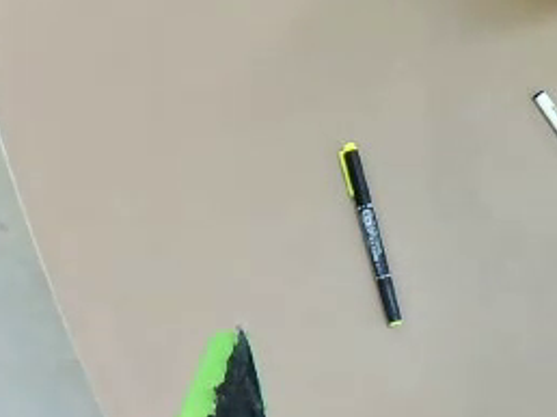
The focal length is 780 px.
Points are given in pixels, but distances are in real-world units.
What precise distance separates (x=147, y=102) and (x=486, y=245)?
269mm

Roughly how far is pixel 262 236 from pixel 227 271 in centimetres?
3.5

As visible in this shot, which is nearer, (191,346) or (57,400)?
(191,346)

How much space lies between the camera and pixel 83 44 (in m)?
0.566

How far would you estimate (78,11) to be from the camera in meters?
0.571

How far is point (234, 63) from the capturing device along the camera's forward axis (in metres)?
0.576

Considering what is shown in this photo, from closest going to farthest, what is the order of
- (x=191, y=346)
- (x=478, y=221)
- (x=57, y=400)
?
(x=191, y=346)
(x=478, y=221)
(x=57, y=400)

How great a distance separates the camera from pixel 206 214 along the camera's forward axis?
546mm

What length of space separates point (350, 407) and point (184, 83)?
0.846 ft

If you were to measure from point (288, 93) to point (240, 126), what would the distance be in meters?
0.044

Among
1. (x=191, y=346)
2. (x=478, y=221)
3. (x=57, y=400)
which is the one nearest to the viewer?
(x=191, y=346)

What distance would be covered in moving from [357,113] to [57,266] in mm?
245

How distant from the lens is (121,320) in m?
0.521

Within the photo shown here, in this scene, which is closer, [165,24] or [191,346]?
[191,346]

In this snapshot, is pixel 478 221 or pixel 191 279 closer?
pixel 191 279

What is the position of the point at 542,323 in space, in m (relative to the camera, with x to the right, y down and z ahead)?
(0.193, 0.089, 0.555)

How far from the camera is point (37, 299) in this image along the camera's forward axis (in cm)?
138.5

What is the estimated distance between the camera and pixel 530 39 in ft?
2.013

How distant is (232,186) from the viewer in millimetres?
553

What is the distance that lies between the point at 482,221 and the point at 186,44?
0.845 ft

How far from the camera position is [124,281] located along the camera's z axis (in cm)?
52.7

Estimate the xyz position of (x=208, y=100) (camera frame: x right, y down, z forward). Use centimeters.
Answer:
(-5.2, -7.7, 56.7)

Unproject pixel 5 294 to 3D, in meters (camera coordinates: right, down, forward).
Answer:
(-0.502, 0.166, 1.378)
